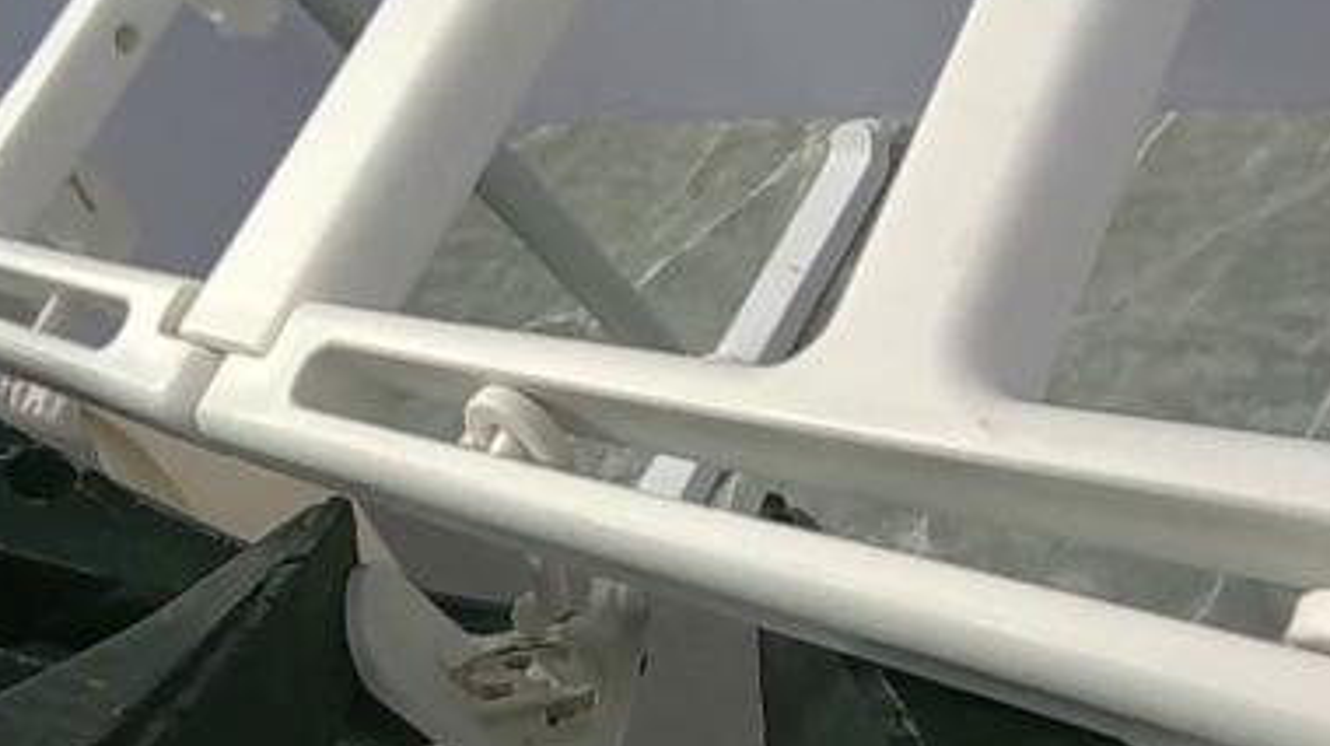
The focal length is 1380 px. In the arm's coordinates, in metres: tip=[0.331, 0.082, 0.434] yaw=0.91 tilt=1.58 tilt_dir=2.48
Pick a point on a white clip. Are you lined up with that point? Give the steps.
White clip: at (523, 698)
Spot straight below the gripper: (551, 531)
Error right in the picture ~ -0.014 m
Error up in the picture ~ -0.010 m
Picture right, in the arm's axes = (cos(yaw), sin(yaw)) = (cos(0.91), sin(0.91)) = (0.614, 0.790)
Picture up, in the arm's axes = (-sin(yaw), cos(yaw)) = (-0.790, 0.614)
Move = error right * picture right + error up * picture up = -0.014 * (0.614, 0.790) + (-0.010) * (-0.790, 0.614) = (-0.001, -0.017) m
Goal = tip + move = (0.331, 0.082) + (-0.001, -0.017) = (0.330, 0.065) m
Length of the move = sqrt((-0.001)**2 + (-0.017)**2) = 0.017 m
Lined up (within 0.02 m)? 0.017 < 0.02, so yes
